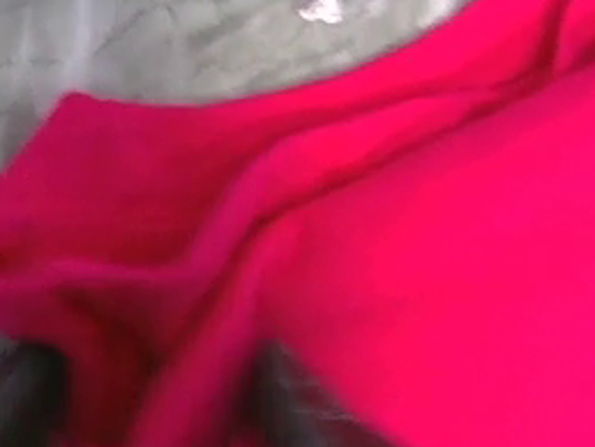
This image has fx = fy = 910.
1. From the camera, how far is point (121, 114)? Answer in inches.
About 5.7 in from the camera.
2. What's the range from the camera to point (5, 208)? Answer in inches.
The camera is 5.4 in from point (5, 208).
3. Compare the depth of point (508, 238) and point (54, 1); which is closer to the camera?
I'd say point (54, 1).
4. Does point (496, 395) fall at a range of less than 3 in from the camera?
No
